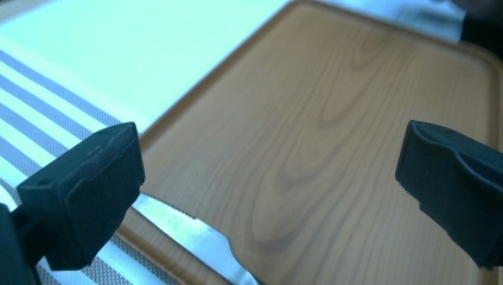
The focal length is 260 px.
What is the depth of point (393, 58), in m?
0.310
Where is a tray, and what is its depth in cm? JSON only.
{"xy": [271, 151], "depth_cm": 22.3}
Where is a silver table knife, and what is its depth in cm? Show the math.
Pixel: (199, 239)
Opposite edges: (189, 251), (208, 226)
Apparent span = √((208 − 189)² + (251 − 226)²) = 31 px
Actual span ≈ 2.0 cm
Distance = focal length × actual span / apparent span = 260 × 2.0 / 31 = 16.8 cm
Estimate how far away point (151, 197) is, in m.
0.191
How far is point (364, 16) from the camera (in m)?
0.352
